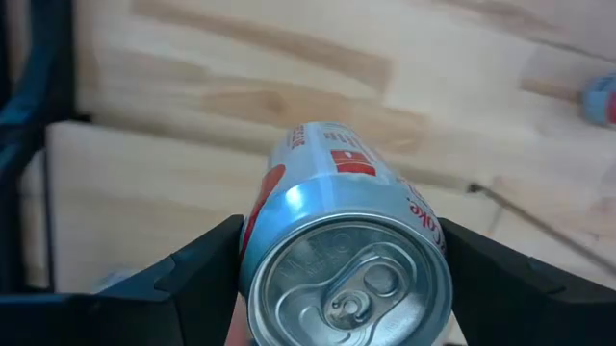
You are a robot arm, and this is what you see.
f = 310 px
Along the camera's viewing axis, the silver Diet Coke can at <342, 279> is 7.8 cm out.
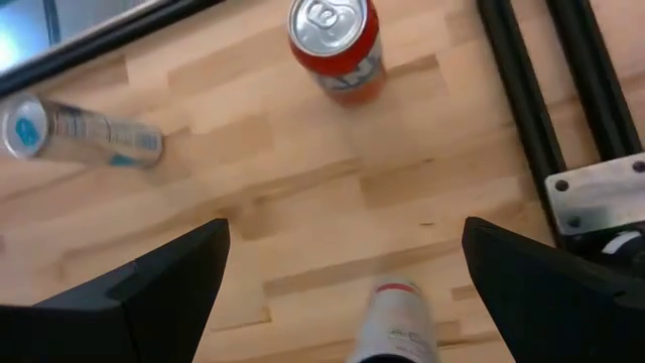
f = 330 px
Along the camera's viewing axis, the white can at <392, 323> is 20.7 cm out.
